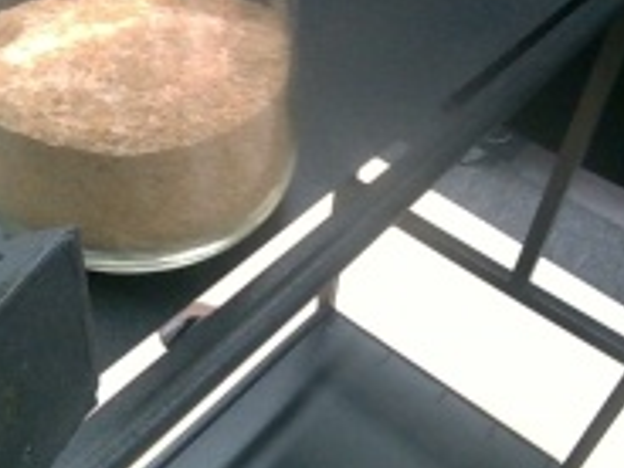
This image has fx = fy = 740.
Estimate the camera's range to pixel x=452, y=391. 48.7 centimetres
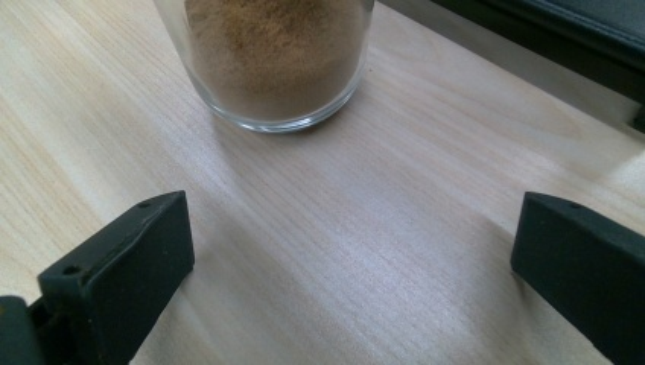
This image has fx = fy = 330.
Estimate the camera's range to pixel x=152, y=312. 7.6 centimetres
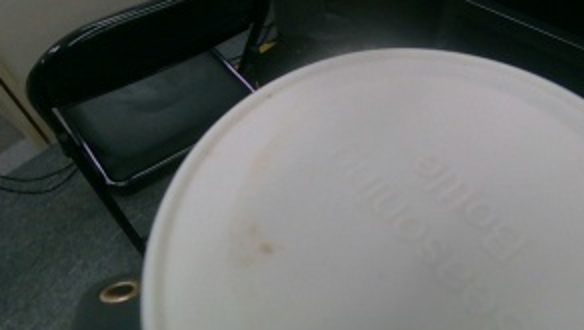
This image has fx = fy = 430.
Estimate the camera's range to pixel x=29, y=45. 144.8 centimetres
